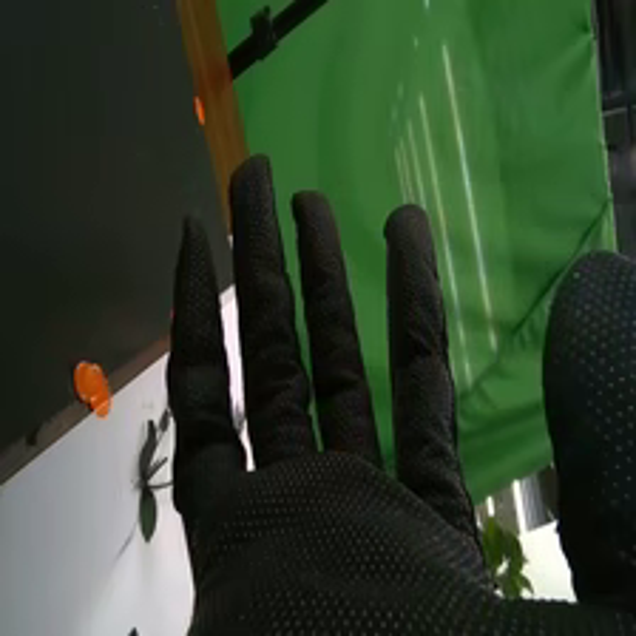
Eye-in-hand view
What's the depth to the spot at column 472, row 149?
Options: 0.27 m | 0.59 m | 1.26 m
1.26 m
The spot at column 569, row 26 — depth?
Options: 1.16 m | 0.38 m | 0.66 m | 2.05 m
1.16 m
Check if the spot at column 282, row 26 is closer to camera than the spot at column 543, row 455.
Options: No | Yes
Yes
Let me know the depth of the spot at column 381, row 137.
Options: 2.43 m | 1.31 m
1.31 m
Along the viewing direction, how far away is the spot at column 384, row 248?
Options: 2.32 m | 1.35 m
1.35 m
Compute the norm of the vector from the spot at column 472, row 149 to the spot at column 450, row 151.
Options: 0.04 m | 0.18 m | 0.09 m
0.09 m
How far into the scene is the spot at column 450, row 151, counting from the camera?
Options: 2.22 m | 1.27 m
1.27 m
